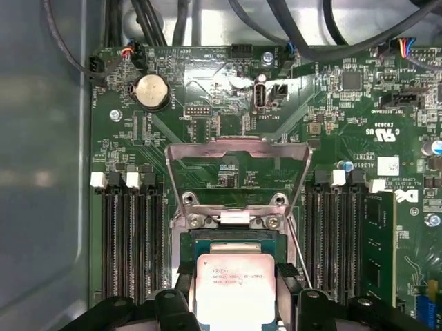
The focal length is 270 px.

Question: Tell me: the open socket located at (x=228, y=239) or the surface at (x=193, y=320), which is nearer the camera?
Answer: Closer: the surface at (x=193, y=320)

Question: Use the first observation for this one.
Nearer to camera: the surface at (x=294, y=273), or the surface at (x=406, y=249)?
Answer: The nearer one is the surface at (x=294, y=273).

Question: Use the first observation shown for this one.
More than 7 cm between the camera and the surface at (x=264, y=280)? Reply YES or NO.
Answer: YES

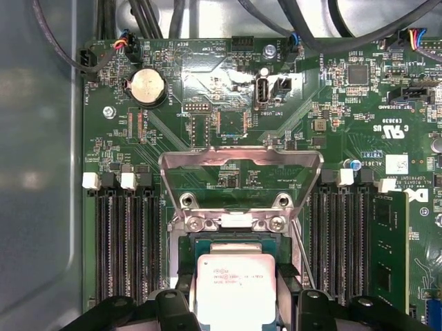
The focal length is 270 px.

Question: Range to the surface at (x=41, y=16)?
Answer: 12.4 cm from the camera.

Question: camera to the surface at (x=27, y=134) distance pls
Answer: Looks like 12.1 cm.

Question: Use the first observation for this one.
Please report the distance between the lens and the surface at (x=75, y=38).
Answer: The surface at (x=75, y=38) sits about 15.9 cm away.

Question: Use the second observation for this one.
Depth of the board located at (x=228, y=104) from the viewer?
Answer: It's roughly 16.2 cm from the lens.

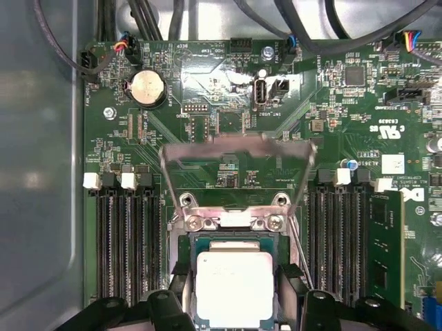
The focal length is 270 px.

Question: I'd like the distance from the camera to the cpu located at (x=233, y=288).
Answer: 14.6 cm or so.

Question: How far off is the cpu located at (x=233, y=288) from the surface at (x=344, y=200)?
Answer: Roughly 8.0 cm in a straight line.

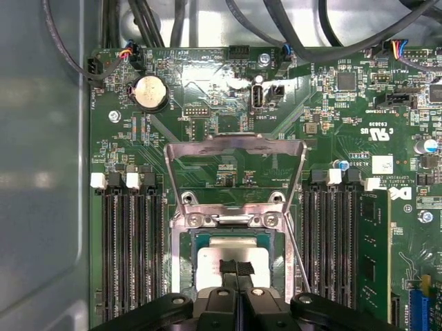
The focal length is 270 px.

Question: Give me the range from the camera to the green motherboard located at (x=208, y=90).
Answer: It's 17.3 cm away.

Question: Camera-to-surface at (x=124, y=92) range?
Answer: 17.4 cm.

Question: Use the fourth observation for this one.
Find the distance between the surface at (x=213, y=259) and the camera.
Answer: It's 16.4 cm away.

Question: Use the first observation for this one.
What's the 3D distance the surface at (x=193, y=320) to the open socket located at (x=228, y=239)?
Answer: It's about 6.7 cm.

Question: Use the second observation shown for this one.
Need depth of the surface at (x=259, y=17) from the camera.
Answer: Its depth is about 11.8 cm.

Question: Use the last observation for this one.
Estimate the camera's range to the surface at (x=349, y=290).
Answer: Estimated at 16.9 cm.

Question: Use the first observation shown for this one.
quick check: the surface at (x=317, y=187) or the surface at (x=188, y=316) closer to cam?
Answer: The surface at (x=188, y=316), by the look of it.

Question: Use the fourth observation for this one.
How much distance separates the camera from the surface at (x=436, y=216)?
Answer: Roughly 17.1 cm.

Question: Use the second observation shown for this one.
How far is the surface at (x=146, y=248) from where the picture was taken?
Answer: The depth is 16.0 cm.

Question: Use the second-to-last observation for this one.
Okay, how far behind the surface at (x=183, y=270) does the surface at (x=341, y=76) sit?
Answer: Estimated 2.8 cm.

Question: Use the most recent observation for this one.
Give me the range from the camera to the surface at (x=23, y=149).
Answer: It's 12.1 cm away.

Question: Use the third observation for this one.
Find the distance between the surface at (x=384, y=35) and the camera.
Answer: Roughly 15.5 cm.

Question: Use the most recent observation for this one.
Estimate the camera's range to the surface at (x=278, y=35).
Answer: About 18.6 cm.

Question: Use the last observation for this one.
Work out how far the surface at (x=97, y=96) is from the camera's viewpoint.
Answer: It's about 17.4 cm away.

